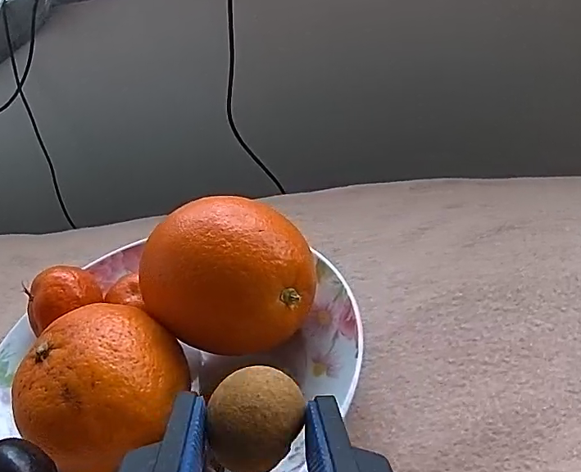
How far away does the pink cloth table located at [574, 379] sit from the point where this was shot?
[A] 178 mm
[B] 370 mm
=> A
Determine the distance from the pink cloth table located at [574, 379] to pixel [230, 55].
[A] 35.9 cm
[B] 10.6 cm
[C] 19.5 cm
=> A
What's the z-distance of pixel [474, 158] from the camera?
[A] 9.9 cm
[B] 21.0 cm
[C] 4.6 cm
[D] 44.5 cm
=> D
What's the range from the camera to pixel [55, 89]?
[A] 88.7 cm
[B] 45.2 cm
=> B
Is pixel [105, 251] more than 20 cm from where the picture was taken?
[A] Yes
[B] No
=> A
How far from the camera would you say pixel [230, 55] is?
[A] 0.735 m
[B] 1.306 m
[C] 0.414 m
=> C
